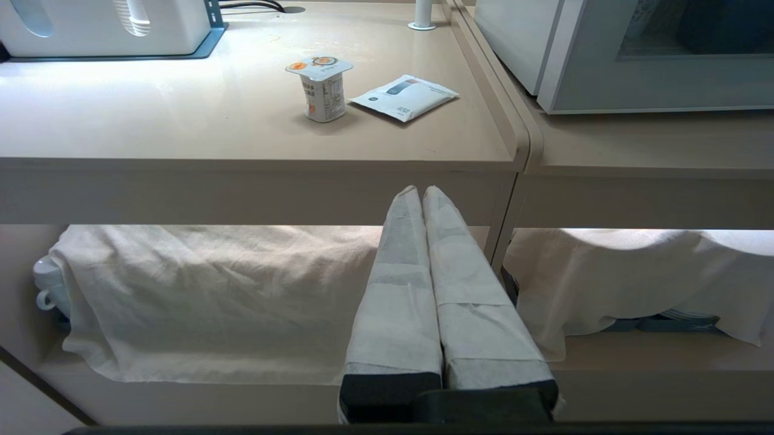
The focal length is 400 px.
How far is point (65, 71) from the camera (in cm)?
59.0
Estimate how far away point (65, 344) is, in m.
0.761
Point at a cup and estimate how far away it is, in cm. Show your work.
Location: (320, 87)
Endpoints: (314, 57), (340, 116)
Span in pixels = sqrt((340 - 314)^2 + (116 - 57)^2) = 64 px
True span ≈ 7.5 cm
Depth = focal length * true span / span in pixels = 400 * 7.5 / 64 = 46.9 cm
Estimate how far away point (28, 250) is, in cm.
73.3
